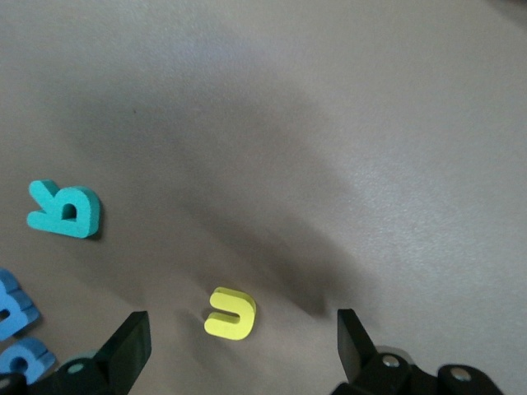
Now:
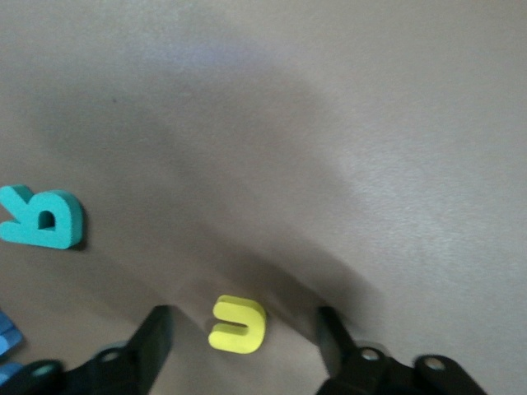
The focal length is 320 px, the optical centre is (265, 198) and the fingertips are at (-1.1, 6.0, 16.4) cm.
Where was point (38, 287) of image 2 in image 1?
[56, 271]
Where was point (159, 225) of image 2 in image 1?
[166, 221]
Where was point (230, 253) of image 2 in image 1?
[229, 250]
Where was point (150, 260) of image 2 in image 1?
[156, 252]
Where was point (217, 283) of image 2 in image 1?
[215, 275]
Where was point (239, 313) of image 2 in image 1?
[233, 304]
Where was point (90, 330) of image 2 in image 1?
[99, 313]
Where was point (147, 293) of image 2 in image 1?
[152, 281]
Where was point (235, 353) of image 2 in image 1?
[227, 339]
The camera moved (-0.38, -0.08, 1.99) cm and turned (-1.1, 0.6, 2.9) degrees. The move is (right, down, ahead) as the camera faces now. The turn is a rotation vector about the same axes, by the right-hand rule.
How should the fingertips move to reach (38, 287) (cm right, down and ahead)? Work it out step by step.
In image 1: (56, 271)
Lens distortion: small
With the camera's turn undone = (56, 271) rotated by (1.1, -0.6, -2.9) degrees = (56, 276)
Shift in x = 56 − 38 = 18 px
Pixels from centre = 56 − 265 = -209 px
Depth = (focal length × move right − pixels from centre × move ahead) / shift = (320 × (-0.38) − (-209) × 1.99) / 18 = (-121.6 − (-415.91)) / 18 = 294.31 / 18 = 16.4 cm
Right of the camera ≈ -11.8 cm
Down from the camera ≈ 4.6 cm
From the fingertips = (right, down, depth) − fingertips = (-11.8, 4.6, 16.4) − (-1.1, 6.0, 16.4) = (-10.7, -1.4, 0.0) cm
Is that point where the fingertips would close? no
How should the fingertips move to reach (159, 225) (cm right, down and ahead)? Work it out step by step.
In image 1: (166, 221)
Lens distortion: small
With the camera's turn undone = (166, 221) rotated by (1.1, -0.6, -2.9) degrees = (164, 220)
Shift in x = 164 − 159 = 5 px, too small to triangulate
Depth by eye ≈ 14.5 cm
Right of the camera = (x − centre x) × depth / focal length = (159 − 265) × 14.5 / 320 = -4.8 cm
Down from the camera = (y − centre y) × depth / focal length = (225 − 198) × 14.5 / 320 = 1.2 cm
From the fingertips = (right, down, depth) − fingertips = (-4.8, 1.2, 14.5) − (-1.1, 6.0, 16.4) = (-3.7, -4.8, -1.9) cm
Is that point where the fingertips would close? no
